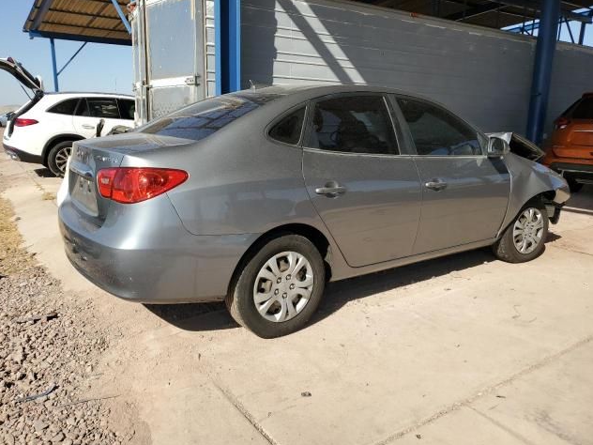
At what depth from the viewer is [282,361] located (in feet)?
9.84

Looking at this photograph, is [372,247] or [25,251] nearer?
[372,247]

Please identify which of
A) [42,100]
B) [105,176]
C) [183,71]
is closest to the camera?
[105,176]

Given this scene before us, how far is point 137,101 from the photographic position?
8188 mm

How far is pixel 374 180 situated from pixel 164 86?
474 cm

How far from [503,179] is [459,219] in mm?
643

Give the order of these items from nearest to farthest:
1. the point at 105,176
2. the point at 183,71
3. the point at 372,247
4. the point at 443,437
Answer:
the point at 443,437 < the point at 105,176 < the point at 372,247 < the point at 183,71

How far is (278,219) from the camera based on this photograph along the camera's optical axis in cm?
302

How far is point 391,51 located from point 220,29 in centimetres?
351

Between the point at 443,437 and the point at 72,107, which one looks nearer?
the point at 443,437

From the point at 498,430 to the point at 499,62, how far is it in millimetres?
9445

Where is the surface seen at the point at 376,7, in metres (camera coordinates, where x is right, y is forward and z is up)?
(1.28, 8.13, 3.43)

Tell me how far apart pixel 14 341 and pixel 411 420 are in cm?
245

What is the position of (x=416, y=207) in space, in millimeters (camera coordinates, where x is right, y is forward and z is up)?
(875, 3717, 106)

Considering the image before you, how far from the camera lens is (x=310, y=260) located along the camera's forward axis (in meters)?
3.28

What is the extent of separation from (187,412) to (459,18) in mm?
15988

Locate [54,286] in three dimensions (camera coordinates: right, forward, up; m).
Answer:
(-1.98, 4.17, -0.53)

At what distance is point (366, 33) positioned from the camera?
26.7 ft

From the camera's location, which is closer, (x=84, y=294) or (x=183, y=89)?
(x=84, y=294)

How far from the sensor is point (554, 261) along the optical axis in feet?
16.4

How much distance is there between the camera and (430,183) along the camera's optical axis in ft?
12.4

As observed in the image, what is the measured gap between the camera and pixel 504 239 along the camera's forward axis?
15.4 feet

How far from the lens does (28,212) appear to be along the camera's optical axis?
274 inches
